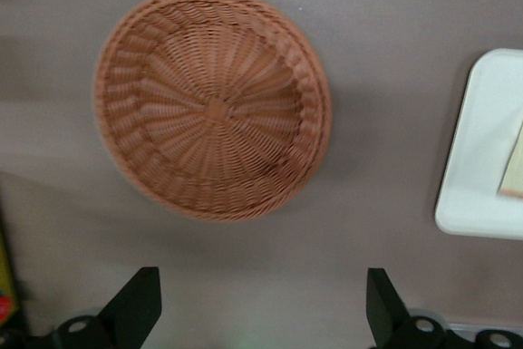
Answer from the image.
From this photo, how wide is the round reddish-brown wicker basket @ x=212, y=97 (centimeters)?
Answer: 29cm
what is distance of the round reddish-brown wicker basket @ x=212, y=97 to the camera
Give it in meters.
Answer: 0.47m
